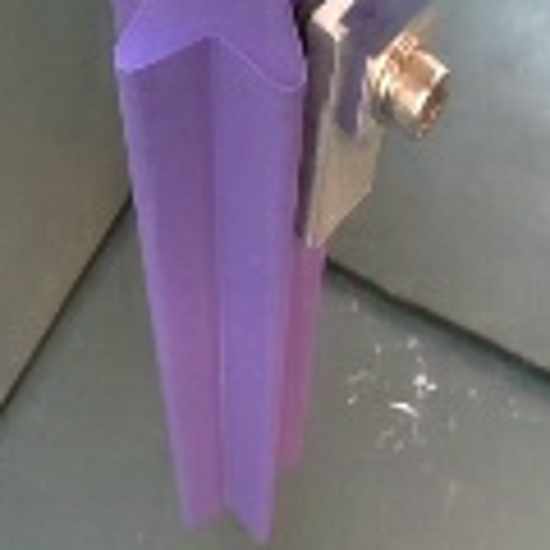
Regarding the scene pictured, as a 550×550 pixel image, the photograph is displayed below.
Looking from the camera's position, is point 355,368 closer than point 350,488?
No

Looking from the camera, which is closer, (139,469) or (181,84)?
(181,84)

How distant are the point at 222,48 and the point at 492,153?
260mm

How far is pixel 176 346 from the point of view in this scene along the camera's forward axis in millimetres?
176

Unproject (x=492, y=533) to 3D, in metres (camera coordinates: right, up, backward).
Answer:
(0.097, -0.087, -0.329)

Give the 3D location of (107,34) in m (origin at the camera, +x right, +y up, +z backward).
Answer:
(-0.096, 0.103, -0.403)

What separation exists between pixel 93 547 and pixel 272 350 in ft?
0.617

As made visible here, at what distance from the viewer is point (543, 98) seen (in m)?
0.351

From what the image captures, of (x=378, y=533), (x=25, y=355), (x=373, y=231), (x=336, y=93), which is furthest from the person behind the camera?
(x=373, y=231)

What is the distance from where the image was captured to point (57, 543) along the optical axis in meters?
0.320

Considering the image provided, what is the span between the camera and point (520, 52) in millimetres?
352

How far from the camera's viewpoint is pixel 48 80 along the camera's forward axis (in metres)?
0.374

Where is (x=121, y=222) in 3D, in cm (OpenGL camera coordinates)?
(-8.9, 2.3, -40.8)

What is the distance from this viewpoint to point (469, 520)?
13.05 inches

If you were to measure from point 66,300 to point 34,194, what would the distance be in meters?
0.047

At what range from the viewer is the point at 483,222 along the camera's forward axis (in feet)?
1.188

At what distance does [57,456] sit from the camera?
1.115 ft

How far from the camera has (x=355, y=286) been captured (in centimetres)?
38.9

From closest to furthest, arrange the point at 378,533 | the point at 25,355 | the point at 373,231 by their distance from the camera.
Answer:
1. the point at 378,533
2. the point at 25,355
3. the point at 373,231

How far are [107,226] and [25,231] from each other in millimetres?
52

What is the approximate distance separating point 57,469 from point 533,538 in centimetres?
22.0

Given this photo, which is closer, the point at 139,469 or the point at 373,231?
the point at 139,469

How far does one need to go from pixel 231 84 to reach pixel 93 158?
27.9 centimetres
